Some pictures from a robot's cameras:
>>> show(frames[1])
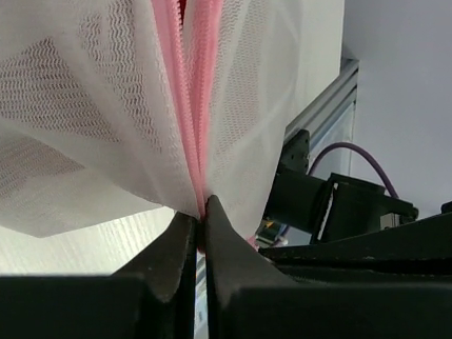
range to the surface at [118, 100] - 116 millimetres.
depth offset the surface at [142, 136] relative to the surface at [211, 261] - 29 millimetres.
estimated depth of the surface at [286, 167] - 504 millimetres.
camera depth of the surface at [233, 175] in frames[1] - 157 millimetres.
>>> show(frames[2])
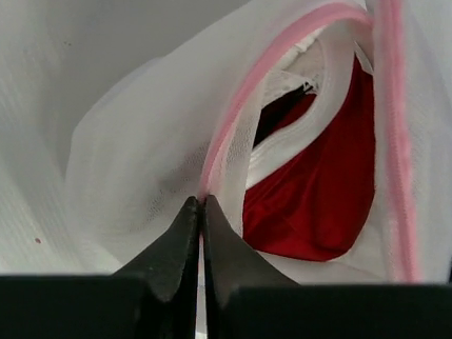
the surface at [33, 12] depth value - 181 millimetres.
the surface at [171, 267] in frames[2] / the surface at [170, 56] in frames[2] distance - 130 millimetres.
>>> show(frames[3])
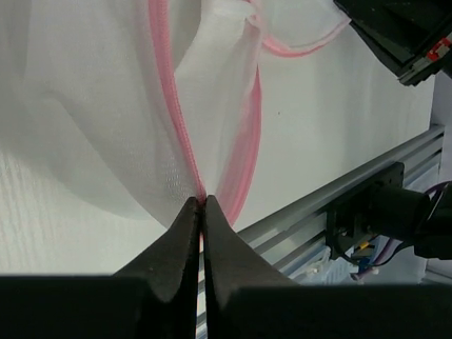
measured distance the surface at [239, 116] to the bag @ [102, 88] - 124 millimetres.
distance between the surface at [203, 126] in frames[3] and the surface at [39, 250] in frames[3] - 130 millimetres.
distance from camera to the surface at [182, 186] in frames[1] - 126 millimetres.
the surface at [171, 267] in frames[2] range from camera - 85 millimetres.
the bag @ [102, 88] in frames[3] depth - 218 millimetres.
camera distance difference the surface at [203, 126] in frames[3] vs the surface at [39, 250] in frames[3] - 67 millimetres.
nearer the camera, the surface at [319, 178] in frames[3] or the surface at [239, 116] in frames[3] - The surface at [239, 116] in frames[3].
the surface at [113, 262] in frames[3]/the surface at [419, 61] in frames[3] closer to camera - The surface at [113, 262] in frames[3].
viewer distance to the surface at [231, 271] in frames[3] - 84 millimetres.
